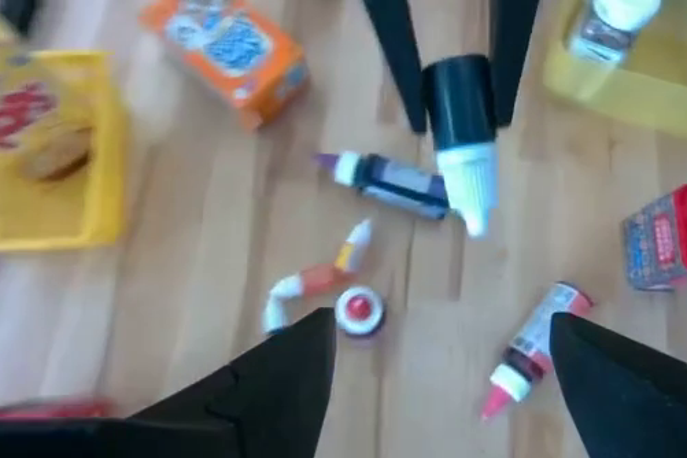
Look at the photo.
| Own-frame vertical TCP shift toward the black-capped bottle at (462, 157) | up |
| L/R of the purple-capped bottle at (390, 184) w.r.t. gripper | left |
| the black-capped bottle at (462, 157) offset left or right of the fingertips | 0.6 centimeters to the right |
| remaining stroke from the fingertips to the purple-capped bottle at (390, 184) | 25.2 centimeters |
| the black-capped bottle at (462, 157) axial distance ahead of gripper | 2.6 centimeters |
